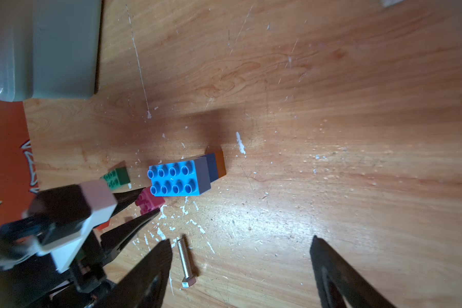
**Question:** Does the green brick near 117,177 appear on the left or right relative to the tool tip?
**Answer:** left

**Question:** 30 cm forward along the gripper axis — would that still leave it short of the green brick near 117,177?
**Answer:** no

**Question:** quick check: the wide blue lego brick near 182,177 left or right of the tool tip
**Answer:** left

**Question:** How much more forward travel do the fingers need to be level with the wide blue lego brick near 182,177?
**Answer:** 7.5 cm

